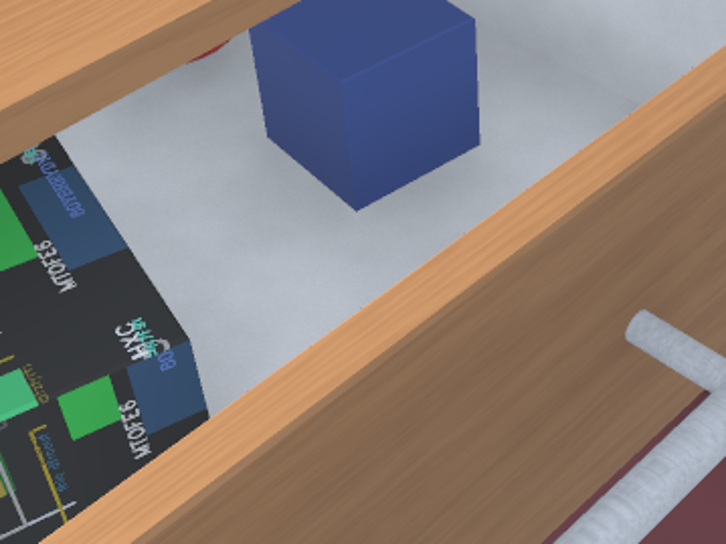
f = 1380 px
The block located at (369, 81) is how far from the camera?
37.8 cm.
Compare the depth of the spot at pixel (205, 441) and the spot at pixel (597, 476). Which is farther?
The spot at pixel (597, 476).
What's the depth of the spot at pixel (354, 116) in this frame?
38.2 cm.
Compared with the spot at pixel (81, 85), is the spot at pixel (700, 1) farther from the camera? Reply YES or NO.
YES.
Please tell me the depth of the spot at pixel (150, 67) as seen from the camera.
29.1 cm.
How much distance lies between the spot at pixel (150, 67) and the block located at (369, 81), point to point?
9.9 cm.
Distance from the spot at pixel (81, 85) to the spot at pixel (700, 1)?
18.9 cm.
